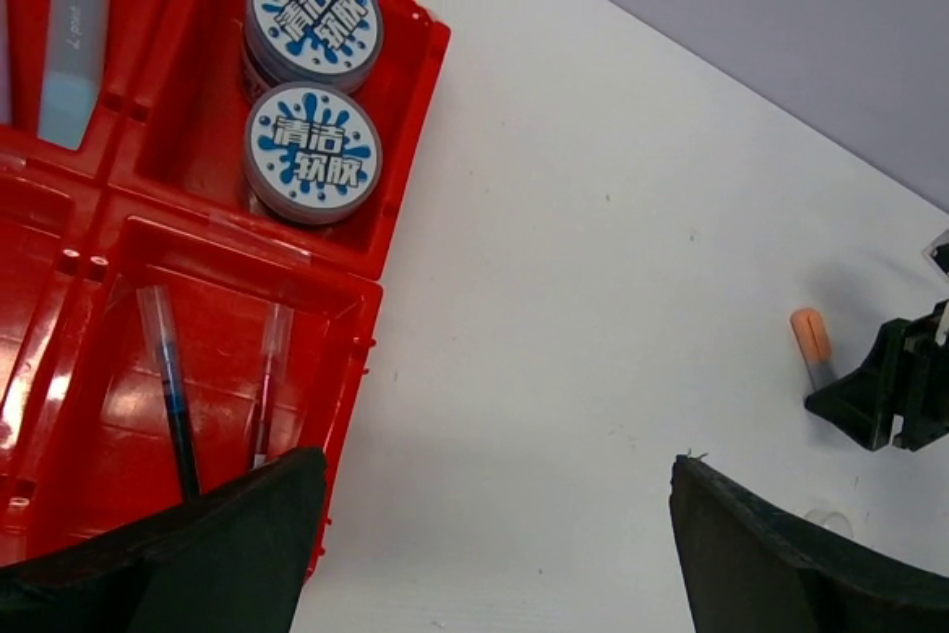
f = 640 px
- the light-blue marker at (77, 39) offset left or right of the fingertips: left by 21 cm
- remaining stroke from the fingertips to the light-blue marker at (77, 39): 24 cm
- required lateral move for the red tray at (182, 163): left
